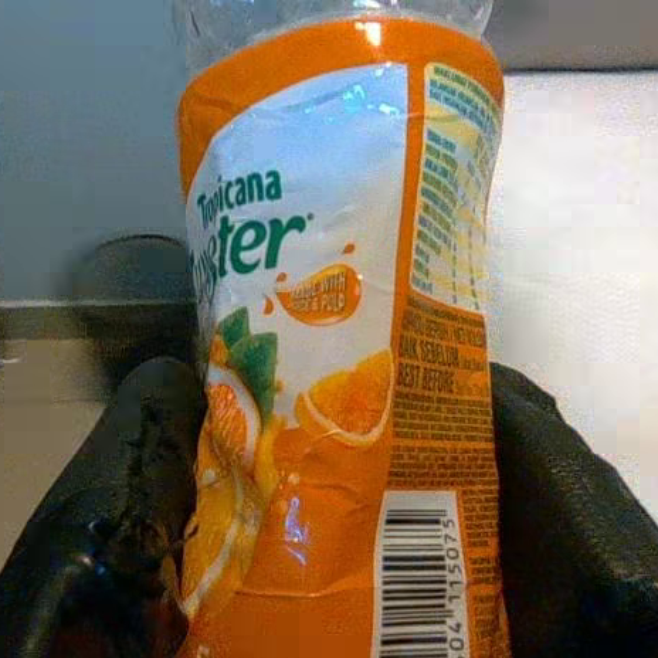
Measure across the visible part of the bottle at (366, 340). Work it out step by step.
Actual size ≈ 3.8 cm
Edges: (200, 340), (485, 340)
Apparent size = 485 − 200 = 285 px
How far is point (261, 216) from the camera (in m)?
0.072
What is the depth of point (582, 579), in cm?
6.0
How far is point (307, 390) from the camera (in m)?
0.067
